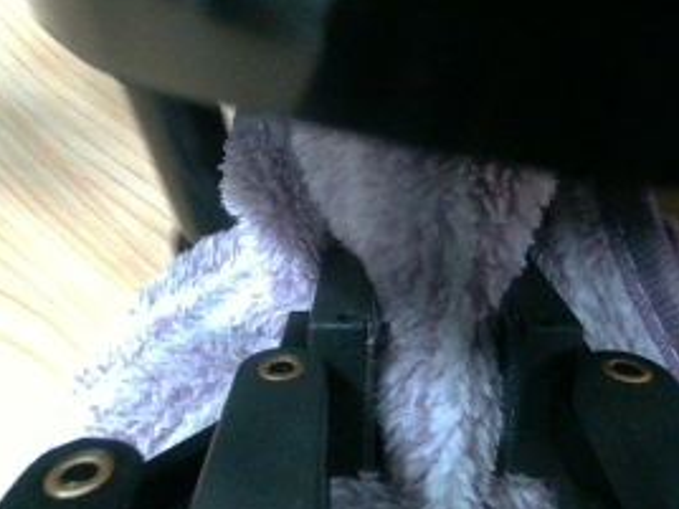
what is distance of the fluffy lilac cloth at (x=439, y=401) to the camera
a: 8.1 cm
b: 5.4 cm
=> a: 8.1 cm
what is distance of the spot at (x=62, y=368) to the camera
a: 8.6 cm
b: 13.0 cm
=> b: 13.0 cm
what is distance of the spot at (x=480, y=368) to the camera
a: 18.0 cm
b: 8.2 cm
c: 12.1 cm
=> b: 8.2 cm
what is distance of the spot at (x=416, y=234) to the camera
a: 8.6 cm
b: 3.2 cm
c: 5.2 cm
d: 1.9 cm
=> a: 8.6 cm
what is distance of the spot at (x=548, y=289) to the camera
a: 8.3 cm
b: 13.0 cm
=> a: 8.3 cm
